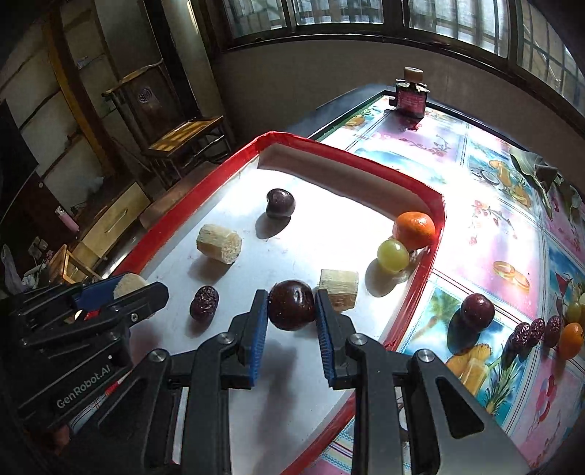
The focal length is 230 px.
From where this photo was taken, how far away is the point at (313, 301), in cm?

11.5

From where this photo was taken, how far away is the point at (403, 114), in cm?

31.7

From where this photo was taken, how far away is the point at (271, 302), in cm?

11.2

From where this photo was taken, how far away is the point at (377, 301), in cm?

14.9

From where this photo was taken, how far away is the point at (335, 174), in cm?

21.8

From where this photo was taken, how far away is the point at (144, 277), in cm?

18.3

